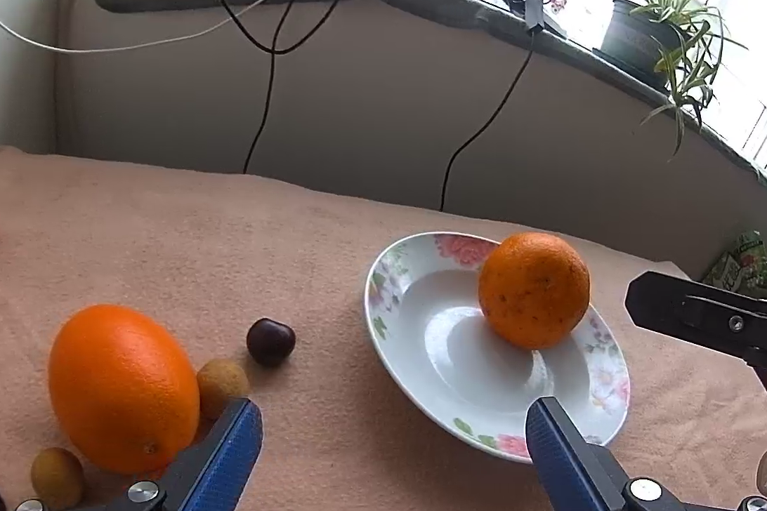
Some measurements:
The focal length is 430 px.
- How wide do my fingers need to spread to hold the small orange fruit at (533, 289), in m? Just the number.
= 0.073
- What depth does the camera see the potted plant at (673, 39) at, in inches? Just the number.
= 16.2
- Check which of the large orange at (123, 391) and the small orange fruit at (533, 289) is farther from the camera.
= small orange fruit
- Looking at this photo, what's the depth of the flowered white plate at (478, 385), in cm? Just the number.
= 24.5
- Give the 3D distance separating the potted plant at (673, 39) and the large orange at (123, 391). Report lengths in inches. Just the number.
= 25.8
